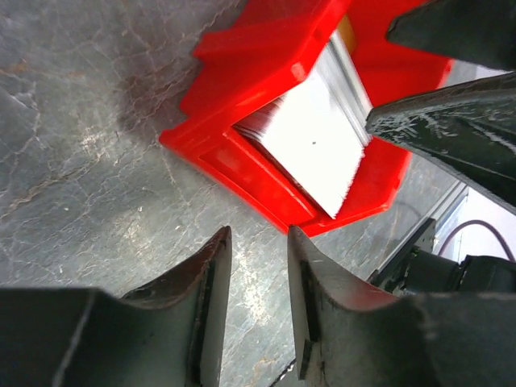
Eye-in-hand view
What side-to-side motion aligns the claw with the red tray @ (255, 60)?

1 mm left.

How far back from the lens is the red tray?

129 mm.

